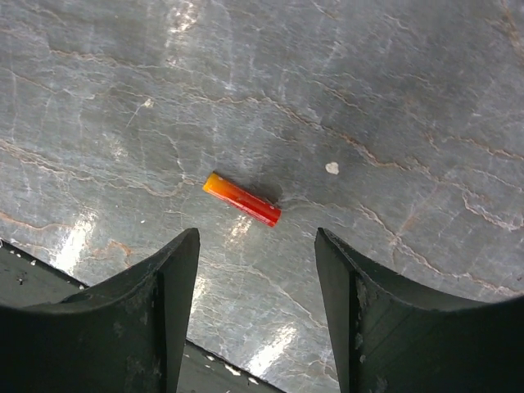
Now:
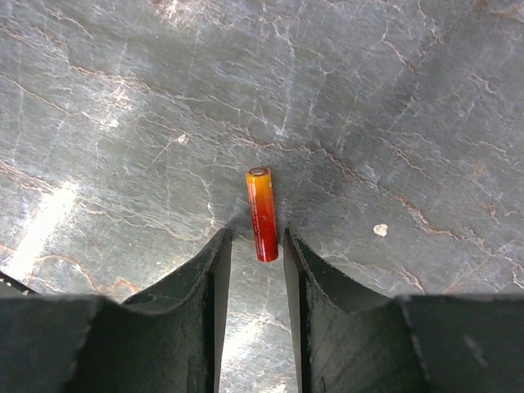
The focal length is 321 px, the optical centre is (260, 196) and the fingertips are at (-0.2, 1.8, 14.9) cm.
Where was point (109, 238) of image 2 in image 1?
[98, 202]
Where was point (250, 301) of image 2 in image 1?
[228, 251]
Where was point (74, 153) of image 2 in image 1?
[61, 127]
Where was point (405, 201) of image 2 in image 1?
[349, 138]
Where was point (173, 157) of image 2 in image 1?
[143, 120]
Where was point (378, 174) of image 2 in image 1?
[320, 115]
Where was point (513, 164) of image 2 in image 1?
[438, 91]
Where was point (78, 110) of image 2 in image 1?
[60, 88]
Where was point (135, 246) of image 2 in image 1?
[121, 208]
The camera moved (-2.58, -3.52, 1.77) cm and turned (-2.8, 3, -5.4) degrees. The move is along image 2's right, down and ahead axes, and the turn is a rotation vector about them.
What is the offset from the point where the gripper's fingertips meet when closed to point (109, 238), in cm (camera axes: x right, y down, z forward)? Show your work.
Match in image 1: (98, 202)
Lens distortion: small
With the camera's turn undone = (98, 202) rotated by (2.8, -3, 5.4) degrees = (77, 170)
Shift in y = 170 - 238 = -68 px
Pixels from centre = 170 - 196 = -26 px
Depth = (focal length * move down - pixels from centre * move ahead) / shift = (321 * (-3.52) - (-26) * 1.77) / (-68) = (-1129.92 - (-46.02)) / (-68) = -1083.9 / (-68) = 15.9 cm
Right of the camera = (x - centre x) * depth / focal length = (109 - 260) * 15.9 / 321 = -7.5 cm
Down from the camera = (y - centre y) * depth / focal length = (238 - 196) * 15.9 / 321 = 2.1 cm
Offset = (right, down, depth) - fingertips = (-7.5, 2.1, 15.9) - (-0.2, 1.8, 14.9) = (-7.3, 0.3, 1.0) cm
Would closing now pinch that exact spot? no
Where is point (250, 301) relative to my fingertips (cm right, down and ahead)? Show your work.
Match in image 1: (228, 251)
Lens distortion: small
With the camera's turn undone = (228, 251) rotated by (2.8, -3, 5.4) degrees = (207, 231)
Shift in y = 231 - 301 = -70 px
Pixels from centre = 231 - 196 = 35 px
Depth = (focal length * move down - pixels from centre * move ahead) / shift = (321 * (-3.52) - 35 * 1.77) / (-70) = (-1129.92 - 61.95) / (-70) = -1191.87 / (-70) = 17.0 cm
Right of the camera = (x - centre x) * depth / focal length = (250 - 260) * 17.0 / 321 = -0.5 cm
Down from the camera = (y - centre y) * depth / focal length = (301 - 196) * 17.0 / 321 = 5.6 cm
Offset = (right, down, depth) - fingertips = (-0.5, 5.6, 17.0) - (-0.2, 1.8, 14.9) = (-0.3, 3.8, 2.1) cm
Would closing now pinch that exact spot? no
